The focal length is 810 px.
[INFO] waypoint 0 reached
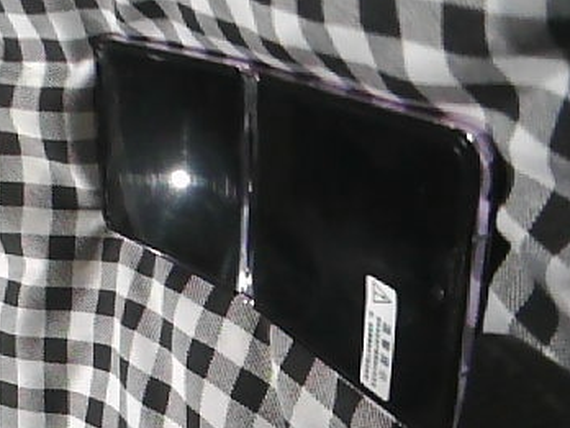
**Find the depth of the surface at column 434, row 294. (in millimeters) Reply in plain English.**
It's about 186mm away.

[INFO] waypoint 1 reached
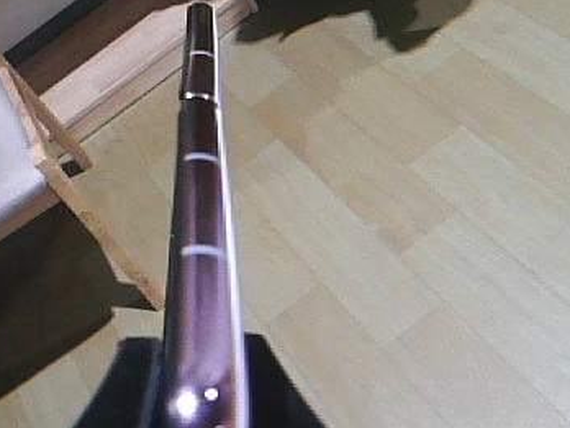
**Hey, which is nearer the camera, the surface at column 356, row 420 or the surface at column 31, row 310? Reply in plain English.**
Going with the surface at column 356, row 420.

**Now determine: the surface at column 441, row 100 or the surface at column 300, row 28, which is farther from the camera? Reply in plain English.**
The surface at column 300, row 28, it's more distant.

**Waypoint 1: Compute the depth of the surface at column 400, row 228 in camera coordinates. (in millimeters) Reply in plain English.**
Roughly 1417mm.

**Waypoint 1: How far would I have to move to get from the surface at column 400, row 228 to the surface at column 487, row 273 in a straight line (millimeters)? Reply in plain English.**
It's about 167mm.

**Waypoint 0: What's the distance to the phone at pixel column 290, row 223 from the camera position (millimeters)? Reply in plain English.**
It's 225mm away.

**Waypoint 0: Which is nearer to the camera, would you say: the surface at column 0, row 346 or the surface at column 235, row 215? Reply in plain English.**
Closer: the surface at column 235, row 215

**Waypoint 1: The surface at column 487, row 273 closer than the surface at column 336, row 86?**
yes

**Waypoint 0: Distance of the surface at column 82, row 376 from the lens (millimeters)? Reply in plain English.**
It's about 307mm away.

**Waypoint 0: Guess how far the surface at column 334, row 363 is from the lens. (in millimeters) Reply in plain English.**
221mm or so.

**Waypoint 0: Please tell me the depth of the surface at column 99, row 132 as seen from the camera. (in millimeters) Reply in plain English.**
Looks like 296mm.

